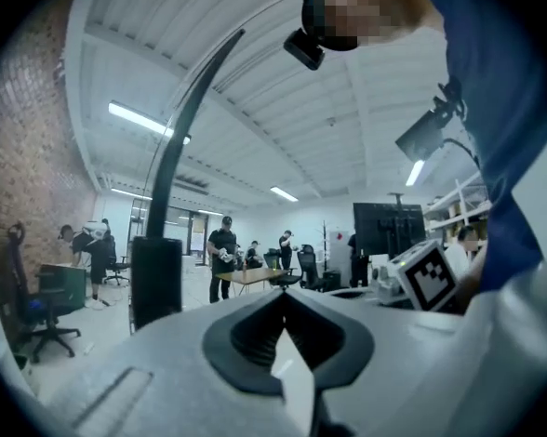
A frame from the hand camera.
Looking through the camera, the point at 358,198 is about 10.3 feet away.
From where the picture was taken, the point at 208,194 is about 12.7 feet away.
From the look of it, the point at 315,182 is 10.9 feet from the camera.
The point at 215,181 sits 10.3 feet from the camera.
Between the point at 295,195 and the point at 295,99, the more distant from the lens is the point at 295,195.
